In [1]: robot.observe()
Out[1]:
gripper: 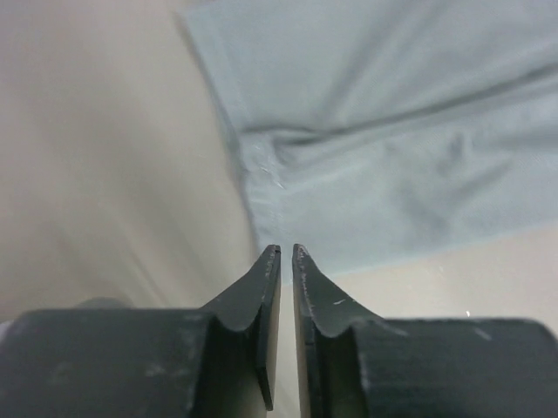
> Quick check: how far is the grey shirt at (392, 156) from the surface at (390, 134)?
15mm
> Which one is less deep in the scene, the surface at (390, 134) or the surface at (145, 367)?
the surface at (145, 367)
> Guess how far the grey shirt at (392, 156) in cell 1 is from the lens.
233mm
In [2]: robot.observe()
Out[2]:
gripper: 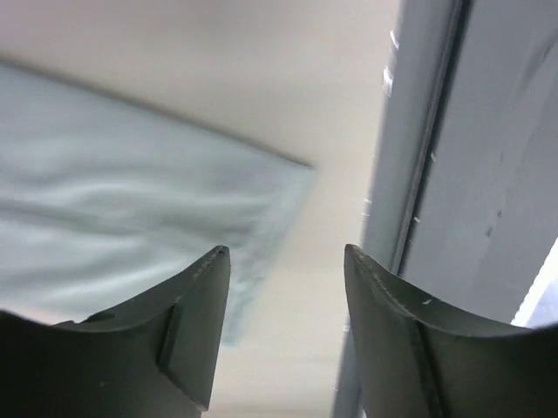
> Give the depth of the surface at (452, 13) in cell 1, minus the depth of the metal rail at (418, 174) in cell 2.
-50mm
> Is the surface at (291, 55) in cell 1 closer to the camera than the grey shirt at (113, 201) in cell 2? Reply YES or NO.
YES
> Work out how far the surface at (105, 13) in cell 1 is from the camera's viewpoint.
214mm
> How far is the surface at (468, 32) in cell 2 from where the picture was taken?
208mm
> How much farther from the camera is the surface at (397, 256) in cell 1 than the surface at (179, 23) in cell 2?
39mm
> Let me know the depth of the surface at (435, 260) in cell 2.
292mm
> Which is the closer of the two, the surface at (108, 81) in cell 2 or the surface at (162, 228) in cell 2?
the surface at (108, 81) in cell 2
